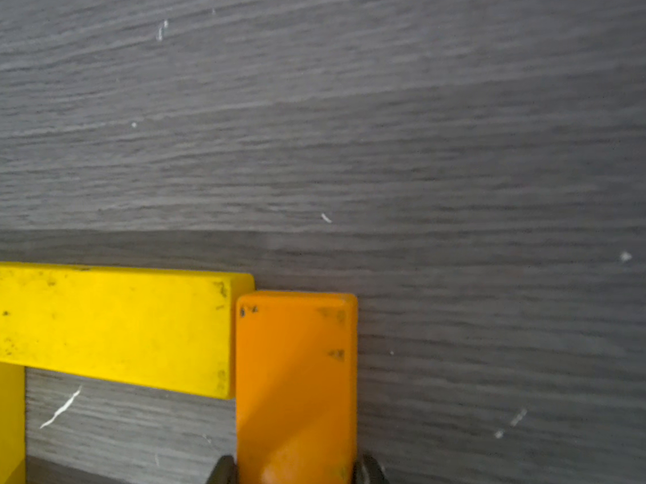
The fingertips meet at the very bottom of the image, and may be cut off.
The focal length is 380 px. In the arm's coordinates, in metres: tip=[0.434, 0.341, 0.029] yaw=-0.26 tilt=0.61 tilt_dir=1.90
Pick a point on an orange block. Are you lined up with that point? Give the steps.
Orange block: pixel (295, 384)
Where the gripper would land, going straight down: (305, 473)
Gap right in the picture: about 0.001 m
Gap up in the picture: about 0.024 m
Picture right, in the arm's axes = (cos(yaw), sin(yaw)) = (cos(-0.26), sin(-0.26)) = (0.966, -0.257)
Picture up, in the arm's axes = (-sin(yaw), cos(yaw)) = (0.257, 0.966)
Move = gap right * picture right + gap up * picture up = 0.001 * (0.966, -0.257) + 0.024 * (0.257, 0.966) = (0.007, 0.023) m
Goal = tip + move = (0.434, 0.341) + (0.007, 0.023) = (0.441, 0.364) m
Distance to move = sqrt(0.007^2 + 0.023^2) = 0.024 m
Lined up (within 0.02 m)? 0.024 >= 0.02, so no
